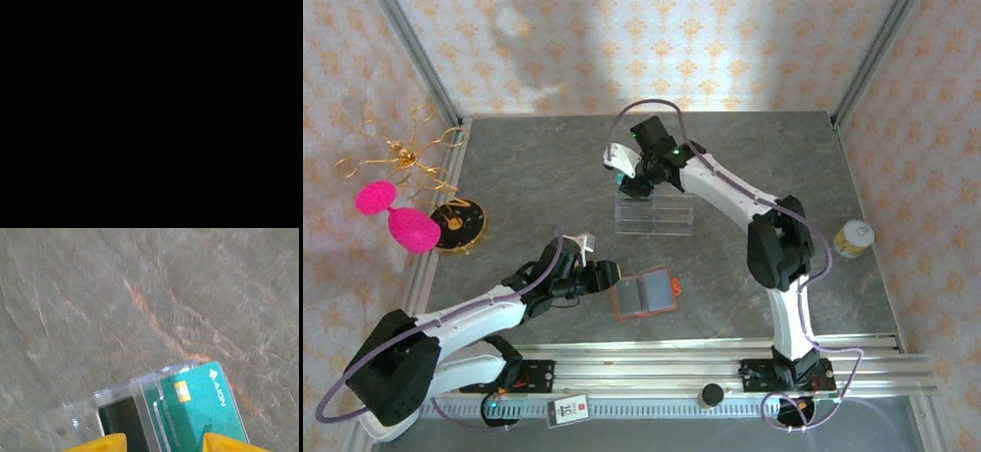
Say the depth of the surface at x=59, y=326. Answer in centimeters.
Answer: It's about 22.7 cm away.
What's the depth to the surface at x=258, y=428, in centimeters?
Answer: Looks like 23.3 cm.
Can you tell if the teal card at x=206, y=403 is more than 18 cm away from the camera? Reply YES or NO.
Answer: NO
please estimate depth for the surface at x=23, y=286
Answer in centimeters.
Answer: That's 23.1 cm.
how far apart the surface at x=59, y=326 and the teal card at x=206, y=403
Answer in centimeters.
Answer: It's about 15.1 cm.
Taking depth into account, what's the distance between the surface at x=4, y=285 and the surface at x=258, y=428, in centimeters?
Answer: It's about 25.8 cm.
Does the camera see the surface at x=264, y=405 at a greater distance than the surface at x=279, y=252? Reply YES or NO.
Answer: NO
